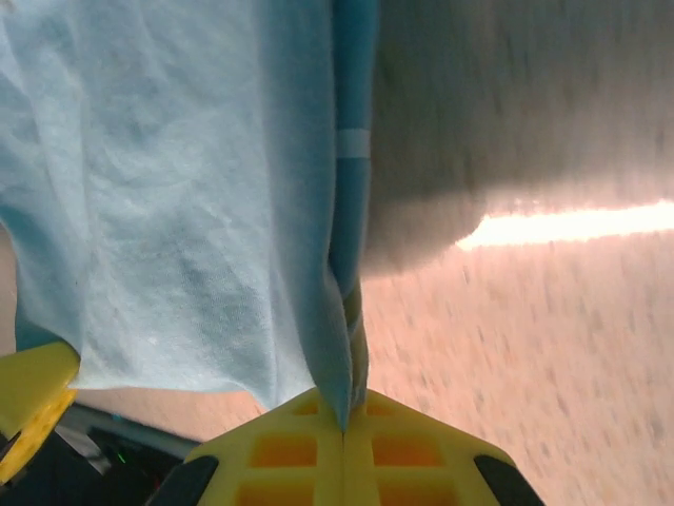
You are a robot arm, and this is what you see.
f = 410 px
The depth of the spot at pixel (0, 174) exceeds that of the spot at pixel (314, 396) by 9.6 cm.
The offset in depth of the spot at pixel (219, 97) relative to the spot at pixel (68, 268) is -6.7 cm.
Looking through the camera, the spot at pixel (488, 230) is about 11.5 cm away.
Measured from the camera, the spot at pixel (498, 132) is 9.9 cm away.
